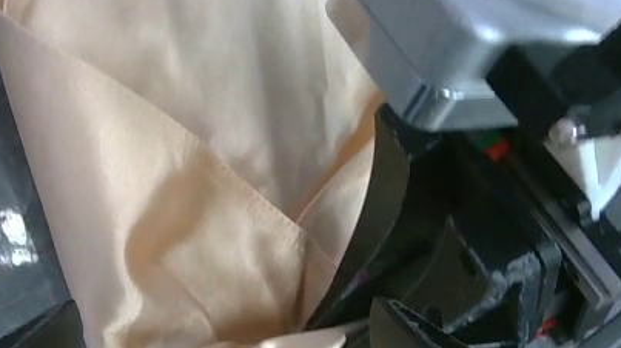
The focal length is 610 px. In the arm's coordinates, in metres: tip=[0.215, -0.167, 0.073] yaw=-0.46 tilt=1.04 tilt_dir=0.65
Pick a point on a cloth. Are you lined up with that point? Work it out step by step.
Cloth: at (193, 100)
Where the gripper would land if lowered straight down: (132, 302)
Offset right in the image: about 0.034 m
Offset up in the image: about 0.071 m
Image right, in the arm's axes = (cos(yaw), sin(yaw)) = (cos(-0.46), sin(-0.46)) = (0.896, -0.444)
Image up, in the arm's axes = (-sin(yaw), cos(yaw)) = (0.444, 0.896)
Move = offset right * image right + offset up * image up = 0.034 * (0.896, -0.444) + 0.071 * (0.444, 0.896) = (0.062, 0.049) m
Goal = tip + move = (0.215, -0.167) + (0.062, 0.049) = (0.277, -0.118) m
Length of the move = sqrt(0.062^2 + 0.049^2) = 0.079 m
Lined up (within 0.02 m)? 0.079 >= 0.02, so no
